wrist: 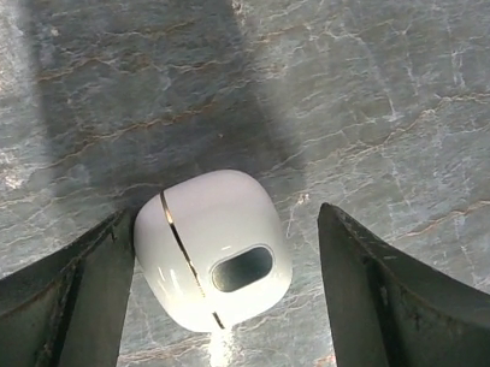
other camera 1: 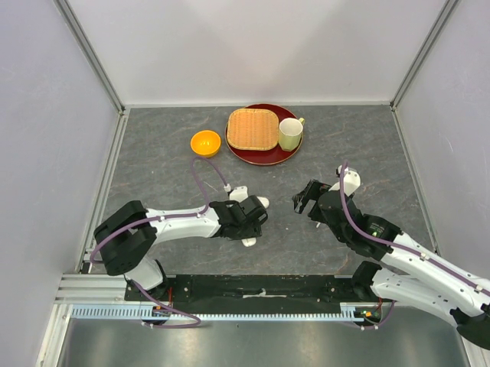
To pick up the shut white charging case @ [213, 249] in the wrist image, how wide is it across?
42 mm
